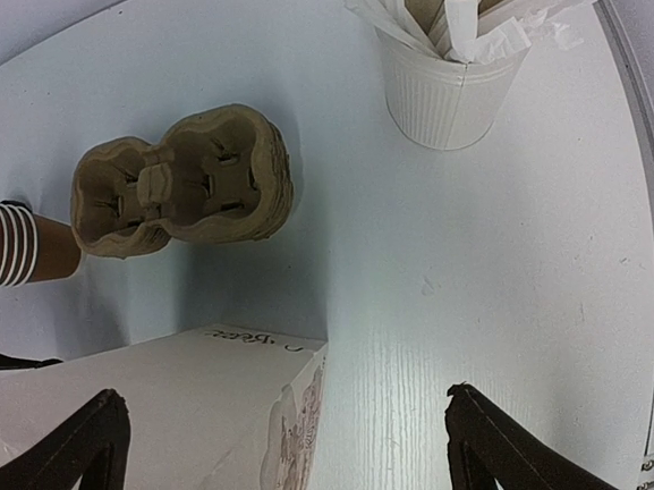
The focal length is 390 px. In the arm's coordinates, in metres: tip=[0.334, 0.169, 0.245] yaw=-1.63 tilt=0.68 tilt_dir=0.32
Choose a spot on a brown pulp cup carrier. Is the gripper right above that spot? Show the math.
Brown pulp cup carrier: at (212, 184)
Going straight down, the gripper lands at: (369, 319)
Gap right in the image ≈ -0.126 m
Gap up in the image ≈ 0.121 m
Image right, in the arm's axes = (cos(yaw), sin(yaw)) = (cos(-1.63), sin(-1.63)) = (-0.059, -0.998)
Image up, in the arm's axes = (-sin(yaw), cos(yaw)) = (0.998, -0.059)
Move = gap right × image right + gap up × image up = -0.126 × (-0.059, -0.998) + 0.121 × (0.998, -0.059) = (0.128, 0.119) m
Goal = tip + move = (0.334, 0.169) + (0.128, 0.119) = (0.462, 0.288) m
Distance to move = √(0.128² + 0.119²) = 0.175 m
Lined up (within 0.02 m)? 0.175 ≥ 0.02, so no
